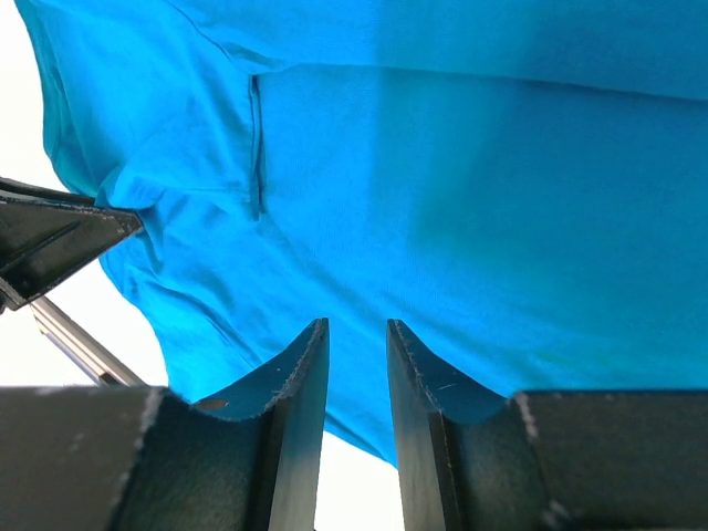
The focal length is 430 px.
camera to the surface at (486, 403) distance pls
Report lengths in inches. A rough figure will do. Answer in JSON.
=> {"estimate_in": 3}
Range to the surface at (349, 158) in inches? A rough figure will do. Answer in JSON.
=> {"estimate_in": 8}
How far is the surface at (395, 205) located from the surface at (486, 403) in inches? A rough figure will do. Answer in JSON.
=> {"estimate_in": 5}
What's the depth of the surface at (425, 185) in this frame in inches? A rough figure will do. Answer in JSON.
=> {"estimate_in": 7}
